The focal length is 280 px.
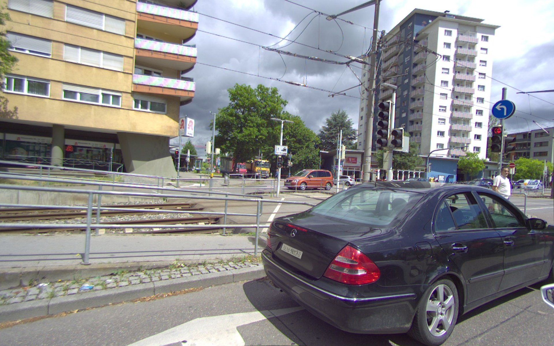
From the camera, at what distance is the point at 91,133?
25.3 metres

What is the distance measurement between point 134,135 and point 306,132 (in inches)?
1817

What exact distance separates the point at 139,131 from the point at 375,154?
42577mm

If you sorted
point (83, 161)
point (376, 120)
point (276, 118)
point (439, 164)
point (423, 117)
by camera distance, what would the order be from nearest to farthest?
point (376, 120), point (83, 161), point (276, 118), point (439, 164), point (423, 117)

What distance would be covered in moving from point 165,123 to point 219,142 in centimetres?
820

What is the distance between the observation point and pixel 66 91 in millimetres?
21494

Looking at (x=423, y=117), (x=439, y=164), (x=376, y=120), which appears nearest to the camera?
(x=376, y=120)

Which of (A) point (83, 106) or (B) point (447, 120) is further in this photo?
(B) point (447, 120)

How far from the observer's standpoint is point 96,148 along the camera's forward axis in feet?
84.4

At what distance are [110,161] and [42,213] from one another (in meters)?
19.5

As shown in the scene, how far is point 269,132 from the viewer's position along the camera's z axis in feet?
106

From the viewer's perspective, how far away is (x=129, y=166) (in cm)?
2438

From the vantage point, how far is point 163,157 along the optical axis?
2508 centimetres

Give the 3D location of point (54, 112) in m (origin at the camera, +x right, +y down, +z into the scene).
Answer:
(-16.41, -4.37, 20.80)

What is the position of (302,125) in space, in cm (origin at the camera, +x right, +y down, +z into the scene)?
(556, -1117, 6634)

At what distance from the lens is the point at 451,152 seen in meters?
65.0

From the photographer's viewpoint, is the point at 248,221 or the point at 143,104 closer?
the point at 248,221

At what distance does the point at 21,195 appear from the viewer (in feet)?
34.3

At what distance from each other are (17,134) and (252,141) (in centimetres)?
1954

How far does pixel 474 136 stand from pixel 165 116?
230 feet

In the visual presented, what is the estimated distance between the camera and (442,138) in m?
65.3

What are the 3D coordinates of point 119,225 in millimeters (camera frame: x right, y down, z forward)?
(-4291, 1286, 7617)

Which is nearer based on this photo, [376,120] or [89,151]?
[376,120]
